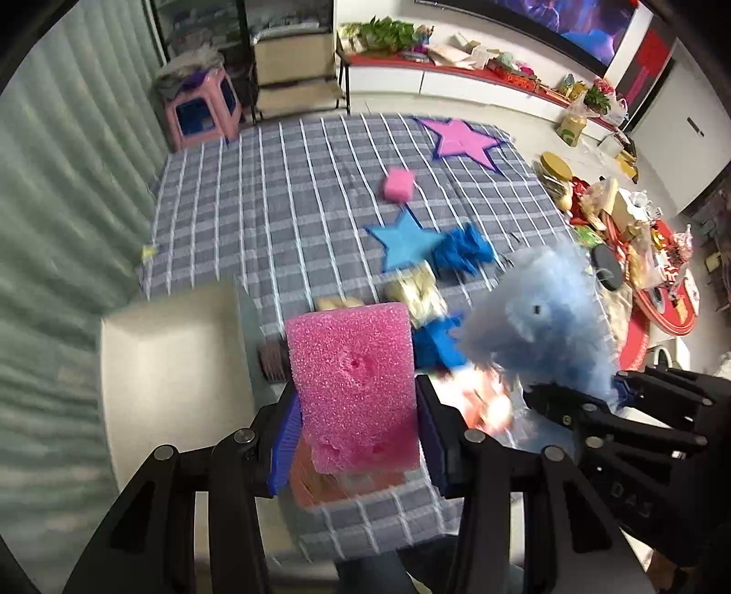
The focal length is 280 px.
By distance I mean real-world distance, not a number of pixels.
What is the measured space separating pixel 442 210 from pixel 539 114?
2234mm

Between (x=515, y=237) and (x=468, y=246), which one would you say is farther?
(x=515, y=237)

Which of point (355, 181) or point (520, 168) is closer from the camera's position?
point (355, 181)

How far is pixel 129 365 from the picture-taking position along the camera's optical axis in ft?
1.195

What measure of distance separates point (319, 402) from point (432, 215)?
0.519 metres

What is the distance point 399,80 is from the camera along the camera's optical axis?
132.9cm

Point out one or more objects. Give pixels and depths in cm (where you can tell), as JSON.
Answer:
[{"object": "checked blanket", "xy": [274, 192], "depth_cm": 53.8}, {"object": "large pink sponge block", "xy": [354, 384], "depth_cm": 10.5}, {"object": "pink stool", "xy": [201, 110]}, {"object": "small pink sponge", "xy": [399, 184], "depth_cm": 53.5}, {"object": "pale box", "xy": [174, 366], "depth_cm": 37.0}, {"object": "light-blue plush", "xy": [539, 325]}]

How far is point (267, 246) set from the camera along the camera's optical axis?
0.481 meters

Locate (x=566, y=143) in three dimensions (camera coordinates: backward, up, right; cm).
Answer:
(-155.9, 141.7, 175.7)

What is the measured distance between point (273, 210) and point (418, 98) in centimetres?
167.5

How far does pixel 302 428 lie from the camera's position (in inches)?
4.20

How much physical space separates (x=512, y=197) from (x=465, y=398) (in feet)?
1.777

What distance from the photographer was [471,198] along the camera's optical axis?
1.876 feet

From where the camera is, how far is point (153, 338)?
38.4 centimetres

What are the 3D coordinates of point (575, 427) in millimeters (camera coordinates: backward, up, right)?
(-109, -64, 118)

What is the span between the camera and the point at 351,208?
0.531 m

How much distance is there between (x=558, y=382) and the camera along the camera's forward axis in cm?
13.6

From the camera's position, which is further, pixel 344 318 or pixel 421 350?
pixel 421 350
